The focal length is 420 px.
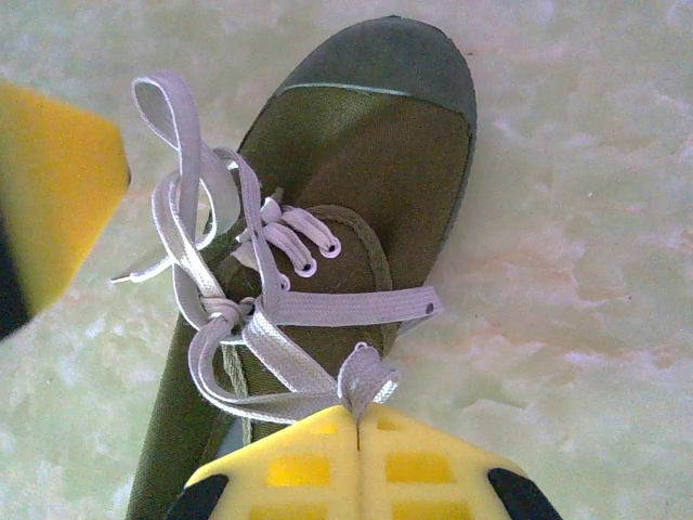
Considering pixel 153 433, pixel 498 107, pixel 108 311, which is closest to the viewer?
pixel 153 433

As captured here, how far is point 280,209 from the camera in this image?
15.6cm

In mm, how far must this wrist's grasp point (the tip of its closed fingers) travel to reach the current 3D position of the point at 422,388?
104

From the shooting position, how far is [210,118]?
0.753 ft

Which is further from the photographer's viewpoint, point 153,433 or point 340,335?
point 153,433

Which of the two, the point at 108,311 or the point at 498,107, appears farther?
the point at 108,311

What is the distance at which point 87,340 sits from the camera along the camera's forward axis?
0.226 m

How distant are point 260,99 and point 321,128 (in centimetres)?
6.8

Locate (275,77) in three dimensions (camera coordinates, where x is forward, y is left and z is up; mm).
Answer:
(225, 40, 98)

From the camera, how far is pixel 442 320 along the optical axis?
192 millimetres

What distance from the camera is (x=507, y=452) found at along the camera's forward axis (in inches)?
7.05

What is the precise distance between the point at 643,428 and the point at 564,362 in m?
0.039

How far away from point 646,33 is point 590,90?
0.117 feet

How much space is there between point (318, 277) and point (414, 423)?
7.5cm

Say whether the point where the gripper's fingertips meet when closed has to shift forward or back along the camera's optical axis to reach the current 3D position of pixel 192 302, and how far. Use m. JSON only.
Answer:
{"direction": "forward", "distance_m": 0.040}

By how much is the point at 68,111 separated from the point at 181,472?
0.151 meters

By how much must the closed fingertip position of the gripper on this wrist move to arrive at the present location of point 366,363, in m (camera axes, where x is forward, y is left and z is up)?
(-0.002, -0.002, 0.014)

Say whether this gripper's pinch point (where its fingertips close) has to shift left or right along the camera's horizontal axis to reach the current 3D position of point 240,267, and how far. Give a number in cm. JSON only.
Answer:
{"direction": "left", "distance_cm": 3.7}

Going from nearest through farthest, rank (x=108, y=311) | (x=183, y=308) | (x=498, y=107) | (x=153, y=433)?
1. (x=183, y=308)
2. (x=153, y=433)
3. (x=498, y=107)
4. (x=108, y=311)

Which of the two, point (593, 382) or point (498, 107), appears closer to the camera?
point (593, 382)

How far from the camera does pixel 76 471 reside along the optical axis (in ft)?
0.712

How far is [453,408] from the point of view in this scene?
186mm

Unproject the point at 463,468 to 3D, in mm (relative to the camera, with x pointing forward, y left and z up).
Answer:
(65, -18, -32)

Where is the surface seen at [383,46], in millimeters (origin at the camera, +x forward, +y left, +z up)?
(173, -14, 89)

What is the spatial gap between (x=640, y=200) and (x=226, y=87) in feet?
0.695

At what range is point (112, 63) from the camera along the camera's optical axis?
0.248 m

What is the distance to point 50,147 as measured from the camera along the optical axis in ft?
0.203
